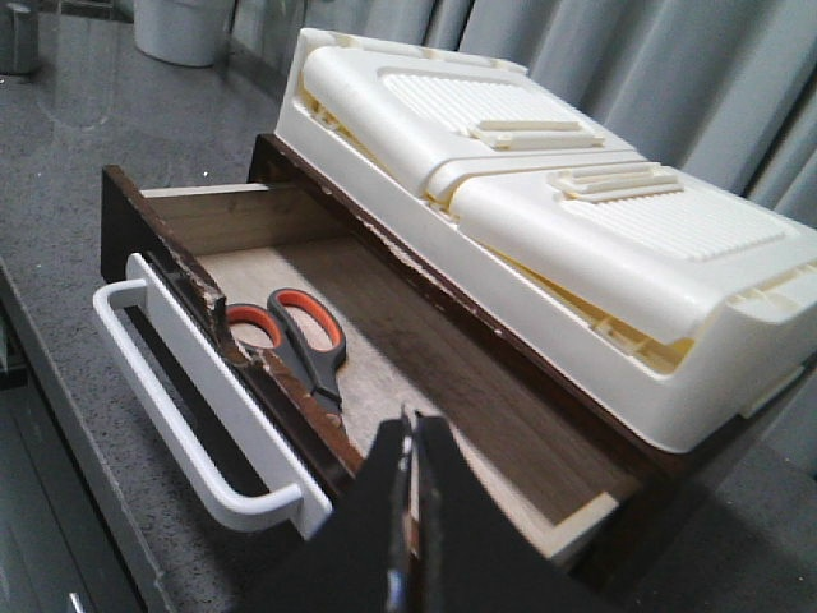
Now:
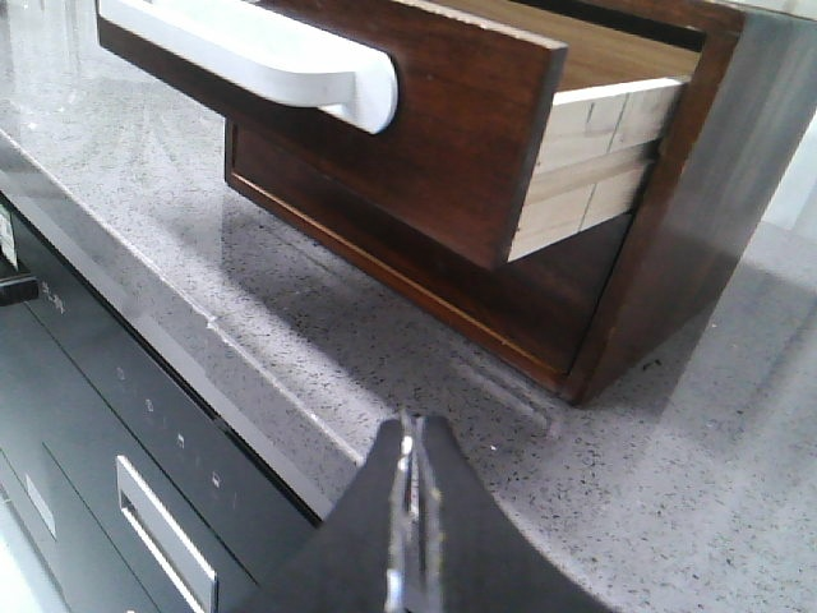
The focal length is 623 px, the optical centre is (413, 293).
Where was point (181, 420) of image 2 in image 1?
out of view
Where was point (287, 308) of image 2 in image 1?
[236, 560]
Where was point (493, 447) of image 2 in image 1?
out of view
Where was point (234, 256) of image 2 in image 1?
hidden
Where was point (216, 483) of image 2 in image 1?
out of view
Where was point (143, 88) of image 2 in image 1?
hidden
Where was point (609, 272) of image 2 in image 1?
out of view
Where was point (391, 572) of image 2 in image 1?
on the gripper
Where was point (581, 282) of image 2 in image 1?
out of view
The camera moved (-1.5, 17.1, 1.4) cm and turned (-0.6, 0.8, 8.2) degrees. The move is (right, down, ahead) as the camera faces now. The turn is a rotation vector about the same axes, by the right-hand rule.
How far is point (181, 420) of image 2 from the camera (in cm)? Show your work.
In image 1: out of view, so can't triangulate
Depth ≈ 45.8 cm
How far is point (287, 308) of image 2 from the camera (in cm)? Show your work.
In image 1: (236, 560)
Lens distortion: small
Without the rotation = (236, 560) rotated by (0.6, -0.8, -8.2) degrees = (267, 576)
Disparity in y = 576 - 308 = 268 px
Pixels from centre = 576 - 293 = 283 px
Depth = (focal length · move down - pixels from centre · move ahead) / disparity = (623 · 17.1 - 283 · 1.4) / 268 = (10653.3 - 396.2) / 268 = 10257.1 / 268 = 38.3 cm
